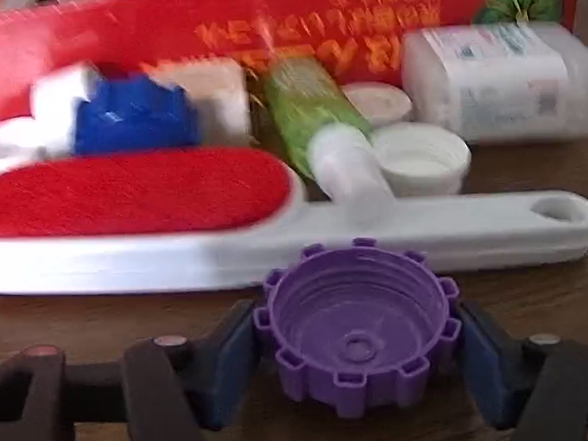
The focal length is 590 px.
Question: Tearing strips off a print of this image starting at its top, which of the green tube or the purple ridged cap at pixel [355, 338] is torn away first?
Answer: The green tube

Question: Which way, rightward or leftward in the camera's view, must the blue cap at pixel [134, 115] be slid to knock into the green tube?
Answer: Rightward

Question: If the camera moved only as far as the green tube is away, would it still fall short of the purple ridged cap at pixel [355, 338]?
Answer: No

Question: Which way, left or right, is the wrong direction to pan the camera to centre the blue cap at pixel [134, 115]?
Answer: Right

Question: Assuming they are the same real size, which would fill less of this camera's frame, the green tube or the purple ridged cap at pixel [355, 338]?
Answer: The green tube

